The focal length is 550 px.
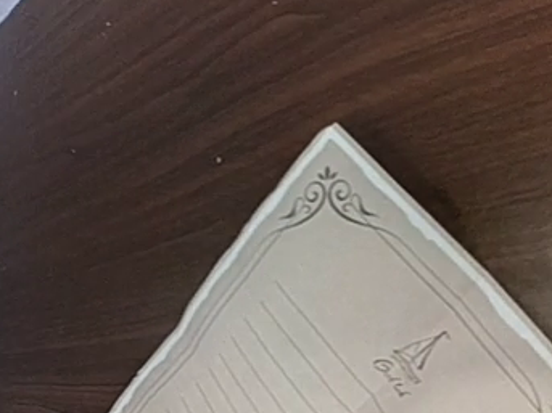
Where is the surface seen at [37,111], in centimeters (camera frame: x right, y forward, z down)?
(-20.0, 42.6, -8.2)

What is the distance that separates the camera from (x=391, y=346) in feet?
0.66

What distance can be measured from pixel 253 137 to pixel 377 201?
86 millimetres

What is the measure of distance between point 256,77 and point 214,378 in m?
0.15

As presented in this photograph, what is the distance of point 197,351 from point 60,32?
0.32 m

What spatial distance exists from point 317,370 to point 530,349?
0.09 metres

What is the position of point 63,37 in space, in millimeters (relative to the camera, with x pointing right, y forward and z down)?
(-183, 433, -146)

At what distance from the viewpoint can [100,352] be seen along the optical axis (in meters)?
0.30

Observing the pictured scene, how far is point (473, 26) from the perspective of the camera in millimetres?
211

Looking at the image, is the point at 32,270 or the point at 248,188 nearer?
the point at 248,188

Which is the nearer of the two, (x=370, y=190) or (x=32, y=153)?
(x=370, y=190)

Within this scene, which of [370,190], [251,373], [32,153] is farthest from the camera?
[32,153]

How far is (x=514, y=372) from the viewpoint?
0.558 ft

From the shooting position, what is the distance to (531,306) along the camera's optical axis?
0.566ft

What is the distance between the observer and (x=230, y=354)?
24.6 cm

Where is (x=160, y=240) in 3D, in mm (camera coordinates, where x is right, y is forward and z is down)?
(-63, 293, 18)

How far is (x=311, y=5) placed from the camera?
268 millimetres

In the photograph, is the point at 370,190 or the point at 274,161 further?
the point at 274,161

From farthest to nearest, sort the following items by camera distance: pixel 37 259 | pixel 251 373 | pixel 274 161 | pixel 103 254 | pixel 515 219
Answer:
pixel 37 259
pixel 103 254
pixel 274 161
pixel 251 373
pixel 515 219

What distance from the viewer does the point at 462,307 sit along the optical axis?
18.7 cm

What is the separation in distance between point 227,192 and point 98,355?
0.426 feet

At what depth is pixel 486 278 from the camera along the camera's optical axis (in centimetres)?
18.4

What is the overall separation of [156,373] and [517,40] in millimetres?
233
